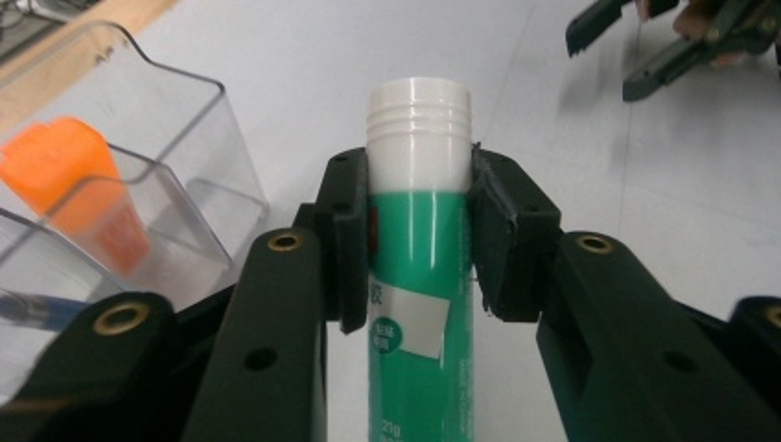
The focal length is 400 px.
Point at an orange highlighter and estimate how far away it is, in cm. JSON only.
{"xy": [58, 168], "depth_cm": 11.3}
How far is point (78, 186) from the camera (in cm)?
11.8
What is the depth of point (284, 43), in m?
0.33
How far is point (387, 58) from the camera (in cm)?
31.9
